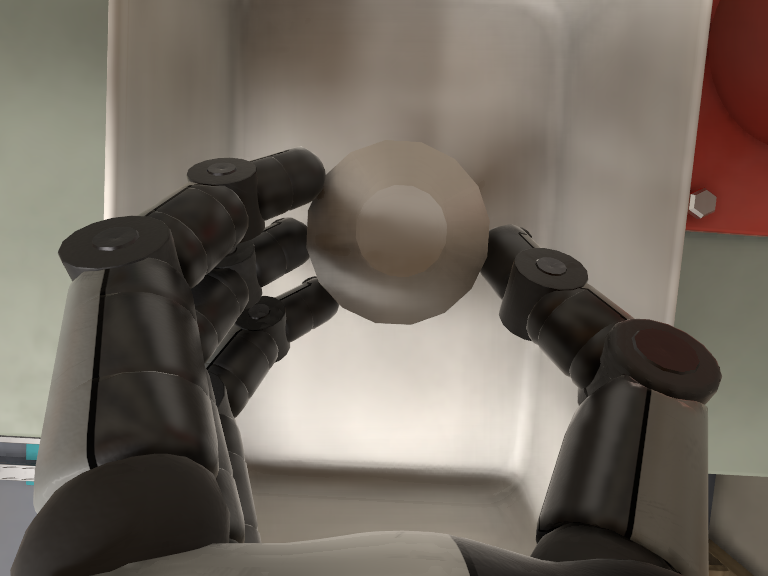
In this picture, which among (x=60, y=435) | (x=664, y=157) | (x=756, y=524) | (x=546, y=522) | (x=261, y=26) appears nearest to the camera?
(x=60, y=435)

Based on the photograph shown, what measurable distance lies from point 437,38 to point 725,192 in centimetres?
17.4

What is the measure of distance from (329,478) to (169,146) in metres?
0.18

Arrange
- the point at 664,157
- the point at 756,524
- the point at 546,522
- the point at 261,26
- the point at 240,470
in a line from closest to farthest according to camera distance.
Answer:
the point at 546,522
the point at 240,470
the point at 664,157
the point at 261,26
the point at 756,524

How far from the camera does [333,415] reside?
0.23 metres

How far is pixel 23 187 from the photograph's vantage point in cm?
21.8

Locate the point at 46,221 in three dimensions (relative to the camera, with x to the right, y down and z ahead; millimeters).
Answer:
(-180, -35, 220)

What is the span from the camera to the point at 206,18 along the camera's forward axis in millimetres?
182

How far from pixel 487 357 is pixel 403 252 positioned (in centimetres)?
13.9

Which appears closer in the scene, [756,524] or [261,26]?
[261,26]

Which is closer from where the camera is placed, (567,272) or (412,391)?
(567,272)

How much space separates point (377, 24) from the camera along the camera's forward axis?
0.700ft

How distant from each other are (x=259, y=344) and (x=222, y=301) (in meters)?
0.02

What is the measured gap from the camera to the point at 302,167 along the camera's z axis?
10.9 centimetres

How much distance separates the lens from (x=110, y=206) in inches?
5.41

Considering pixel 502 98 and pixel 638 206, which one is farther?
pixel 502 98

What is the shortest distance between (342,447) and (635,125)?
20.7 cm

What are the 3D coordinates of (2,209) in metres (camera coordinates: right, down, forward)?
(-0.202, -0.042, 0.219)

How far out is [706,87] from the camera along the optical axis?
0.22 m

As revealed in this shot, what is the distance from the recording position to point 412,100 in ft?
0.71

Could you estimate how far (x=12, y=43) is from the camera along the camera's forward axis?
0.698 feet

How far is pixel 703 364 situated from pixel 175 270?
0.10m

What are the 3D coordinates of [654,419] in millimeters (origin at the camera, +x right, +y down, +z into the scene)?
(48, 23, 73)
